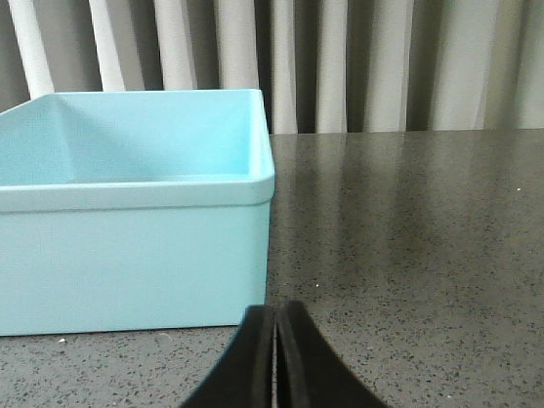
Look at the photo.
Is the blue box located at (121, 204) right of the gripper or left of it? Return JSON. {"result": "left"}
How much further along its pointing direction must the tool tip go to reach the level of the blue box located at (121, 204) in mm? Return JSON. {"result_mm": 146}
